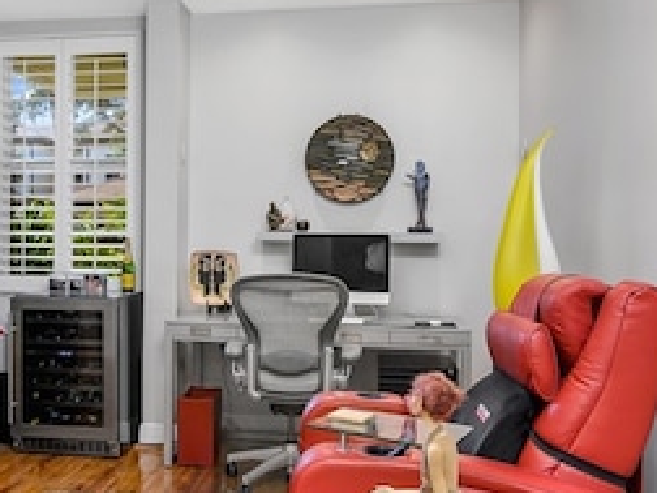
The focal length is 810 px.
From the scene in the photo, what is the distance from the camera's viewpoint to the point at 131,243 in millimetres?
4798

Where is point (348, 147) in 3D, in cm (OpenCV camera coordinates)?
(9, -58, 482)

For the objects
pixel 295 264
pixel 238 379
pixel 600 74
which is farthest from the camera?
pixel 295 264

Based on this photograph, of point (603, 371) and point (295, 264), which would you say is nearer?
point (603, 371)

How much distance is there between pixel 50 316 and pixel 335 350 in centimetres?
166

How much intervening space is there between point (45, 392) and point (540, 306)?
2.99m

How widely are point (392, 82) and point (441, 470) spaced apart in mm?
3459

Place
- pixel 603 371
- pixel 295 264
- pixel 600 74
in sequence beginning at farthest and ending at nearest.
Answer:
1. pixel 295 264
2. pixel 600 74
3. pixel 603 371

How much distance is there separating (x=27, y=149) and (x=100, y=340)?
1.35 metres

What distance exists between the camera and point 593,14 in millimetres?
3334

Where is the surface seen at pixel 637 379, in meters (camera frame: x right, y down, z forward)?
(0.73, 0.32, 2.14)

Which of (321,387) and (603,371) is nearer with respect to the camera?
(603,371)

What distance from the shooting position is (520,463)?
7.65 feet

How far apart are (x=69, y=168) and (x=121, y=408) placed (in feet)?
4.96

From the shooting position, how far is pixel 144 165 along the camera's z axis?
4.69 metres

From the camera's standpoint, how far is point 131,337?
14.9 feet

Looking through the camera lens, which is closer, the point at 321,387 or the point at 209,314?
the point at 321,387

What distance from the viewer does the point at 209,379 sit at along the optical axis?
4.79 metres

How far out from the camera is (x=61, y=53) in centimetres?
483

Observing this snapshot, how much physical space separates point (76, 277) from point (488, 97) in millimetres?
2574

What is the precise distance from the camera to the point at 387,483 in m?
2.02

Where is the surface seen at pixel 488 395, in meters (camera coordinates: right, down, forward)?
(0.45, 0.43, 2.49)

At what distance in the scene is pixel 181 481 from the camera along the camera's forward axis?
3.95 m
